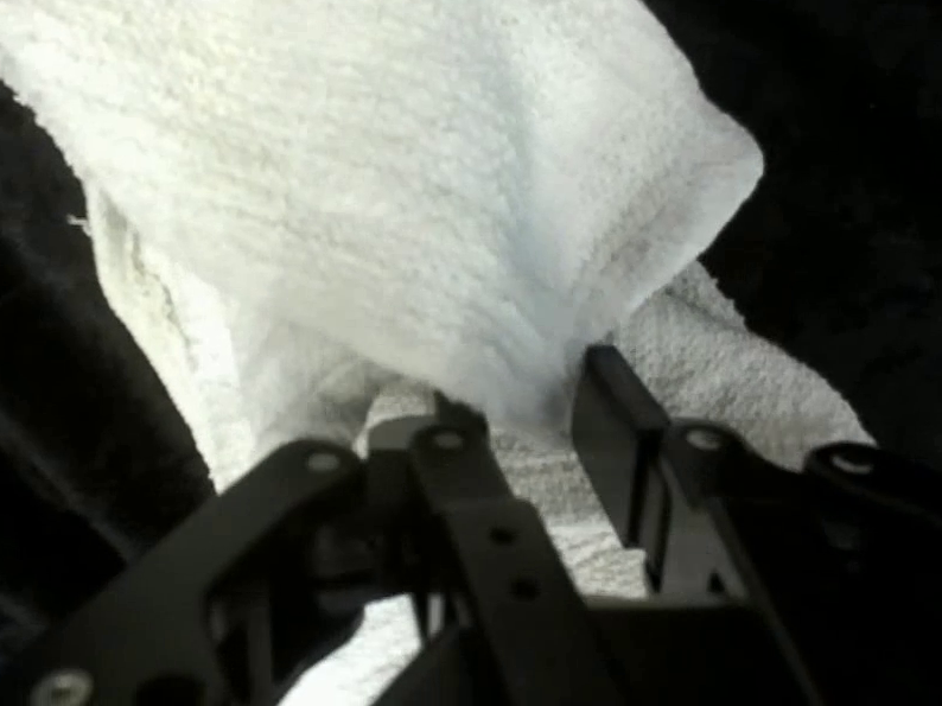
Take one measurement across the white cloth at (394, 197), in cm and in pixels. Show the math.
Physical size: about 12.4 cm
Edge pixels: (143, 348), (666, 35)
Size in the image = sqrt((666 - 143)^2 + (348 - 35)^2) = 610 px
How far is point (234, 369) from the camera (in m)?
0.18
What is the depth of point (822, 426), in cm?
16.1
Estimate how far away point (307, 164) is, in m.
0.15
